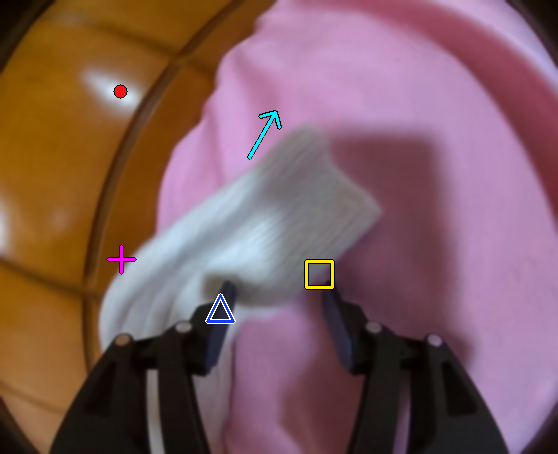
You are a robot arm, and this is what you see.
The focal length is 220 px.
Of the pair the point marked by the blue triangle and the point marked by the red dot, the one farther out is the point marked by the red dot.
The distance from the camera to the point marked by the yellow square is 11 cm.
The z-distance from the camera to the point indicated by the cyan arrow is 15 cm.
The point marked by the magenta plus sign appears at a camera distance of 25 cm.
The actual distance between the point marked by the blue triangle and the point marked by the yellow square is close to 5 cm.
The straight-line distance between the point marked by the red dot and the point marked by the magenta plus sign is 24 cm.
